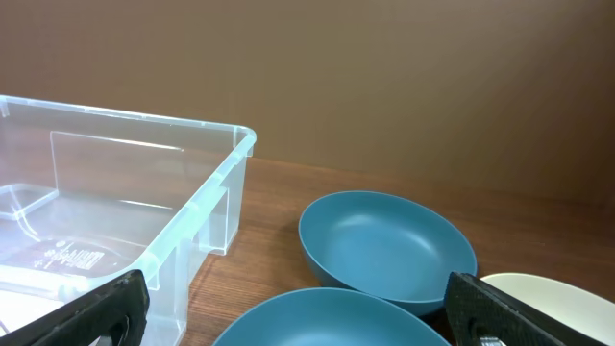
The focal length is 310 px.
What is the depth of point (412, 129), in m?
0.583
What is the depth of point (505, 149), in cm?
57.8
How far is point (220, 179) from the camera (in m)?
0.267
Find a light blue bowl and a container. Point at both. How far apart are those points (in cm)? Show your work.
Light blue bowl: pixel (385, 250), depth: about 41.2 cm
Container: pixel (122, 179), depth: about 43.6 cm
Gap across the image: about 37.6 cm
Depth gap = 43.6 - 41.2 = 2.4 cm
Straight-line distance = sqrt(gap across the image^2 + depth gap^2) = sqrt(37.6^2 + 2.4^2) = 37.7 cm
